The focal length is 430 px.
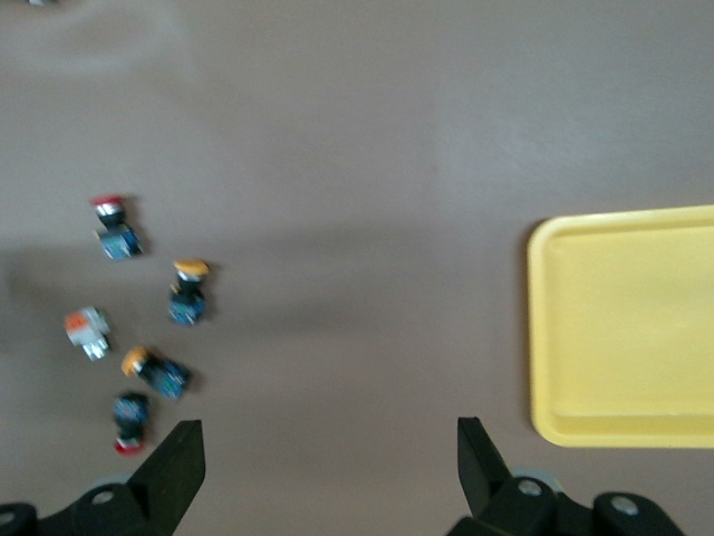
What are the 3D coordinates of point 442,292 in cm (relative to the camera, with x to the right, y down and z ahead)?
(9.8, 2.6, 51.2)

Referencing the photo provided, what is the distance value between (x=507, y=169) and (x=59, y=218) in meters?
0.576

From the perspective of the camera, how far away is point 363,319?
534 millimetres

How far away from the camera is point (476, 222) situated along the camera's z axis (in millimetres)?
492

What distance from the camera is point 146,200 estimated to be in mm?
551

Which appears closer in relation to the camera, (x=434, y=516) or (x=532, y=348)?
(x=532, y=348)

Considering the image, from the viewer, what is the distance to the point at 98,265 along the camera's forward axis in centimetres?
57.8

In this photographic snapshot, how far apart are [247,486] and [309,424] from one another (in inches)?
5.47

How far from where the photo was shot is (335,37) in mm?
481

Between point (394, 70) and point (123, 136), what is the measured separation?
347 millimetres

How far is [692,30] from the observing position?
42.7 cm

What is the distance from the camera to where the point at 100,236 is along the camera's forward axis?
1.758 feet

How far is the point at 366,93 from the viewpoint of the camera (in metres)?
0.486

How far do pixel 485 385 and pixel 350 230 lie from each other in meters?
0.249

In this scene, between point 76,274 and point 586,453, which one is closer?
point 586,453

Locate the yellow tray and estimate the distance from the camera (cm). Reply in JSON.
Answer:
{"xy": [625, 324], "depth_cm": 48.5}

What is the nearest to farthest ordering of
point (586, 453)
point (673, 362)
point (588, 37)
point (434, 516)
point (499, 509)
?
point (499, 509), point (588, 37), point (673, 362), point (586, 453), point (434, 516)

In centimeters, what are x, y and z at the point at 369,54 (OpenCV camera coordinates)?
(1.1, -24.0, 47.8)
